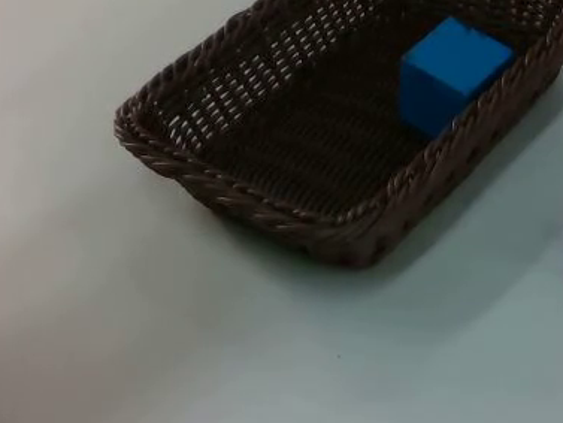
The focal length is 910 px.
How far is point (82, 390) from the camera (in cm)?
48.1
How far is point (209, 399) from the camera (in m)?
0.471
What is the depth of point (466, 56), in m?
0.543
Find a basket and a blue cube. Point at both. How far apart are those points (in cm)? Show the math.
Basket: at (262, 205), depth ≈ 47.1 cm
Blue cube: at (453, 73), depth ≈ 53.5 cm
Offset across the image ≈ 13.4 cm
Depth offset = 53.5 − 47.1 = 6.4 cm
Distance = √(offset across the image² + depth offset²) = √(13.4² + 6.4²) = 14.8 cm
